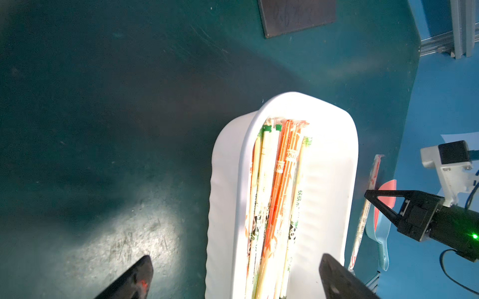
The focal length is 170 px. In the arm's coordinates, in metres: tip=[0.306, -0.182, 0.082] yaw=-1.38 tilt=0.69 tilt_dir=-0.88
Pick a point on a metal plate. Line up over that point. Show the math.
Metal plate: at (287, 16)
Spot straight below the gripper: (231, 245)
Gap right in the image ≈ 0.109 m
Gap up in the image ≈ 0.174 m
Image right, in the arm's axes = (cos(yaw), sin(yaw)) = (cos(-1.38), sin(-1.38)) = (0.190, -0.982)
Image up, in the arm's axes = (-sin(yaw), cos(yaw)) = (0.982, 0.190)
Move = gap right × image right + gap up × image up = 0.109 × (0.190, -0.982) + 0.174 × (0.982, 0.190) = (0.192, -0.074) m
Target = tip + move = (0.306, -0.182) + (0.192, -0.074) = (0.498, -0.256) m
Distance to move = √(0.192² + (-0.074)²) = 0.206 m
Lined up before the move (within 0.02 m)? 0.206 ≥ 0.02, so no
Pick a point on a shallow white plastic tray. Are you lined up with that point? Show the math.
Shallow white plastic tray: at (333, 163)
Spot straight below the gripper: (231, 245)
Gap right in the image ≈ 0.151 m
Gap up in the image ≈ 0.026 m
Image right, in the arm's axes = (cos(yaw), sin(yaw)) = (cos(-1.38), sin(-1.38)) = (0.190, -0.982)
Image up, in the arm's axes = (-sin(yaw), cos(yaw)) = (0.982, 0.190)
Move = gap right × image right + gap up × image up = 0.151 × (0.190, -0.982) + 0.026 × (0.982, 0.190) = (0.054, -0.143) m
Target = tip + move = (0.306, -0.182) + (0.054, -0.143) = (0.360, -0.325) m
Distance to move = √(0.054² + (-0.143)²) = 0.153 m
Lined up (within 0.02 m)? 0.153 ≥ 0.02, so no
